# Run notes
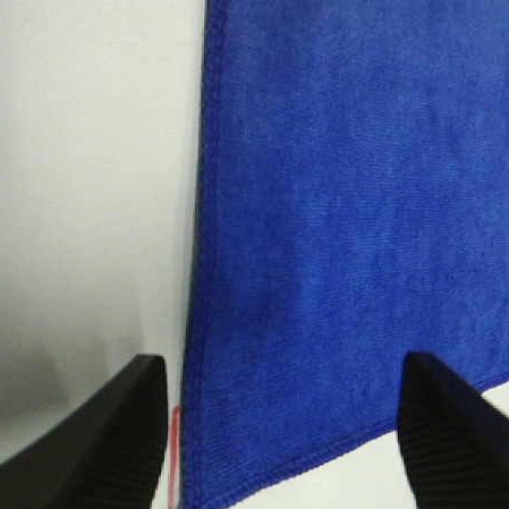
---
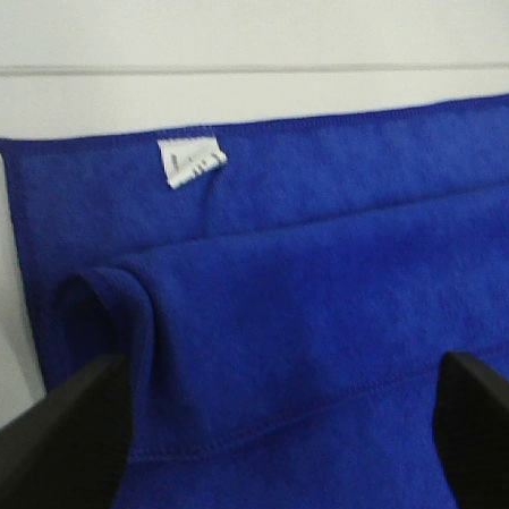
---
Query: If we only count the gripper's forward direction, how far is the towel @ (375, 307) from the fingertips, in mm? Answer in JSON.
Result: {"value_mm": 117}
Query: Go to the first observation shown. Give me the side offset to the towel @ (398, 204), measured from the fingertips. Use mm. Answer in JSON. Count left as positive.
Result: {"left_mm": -44}
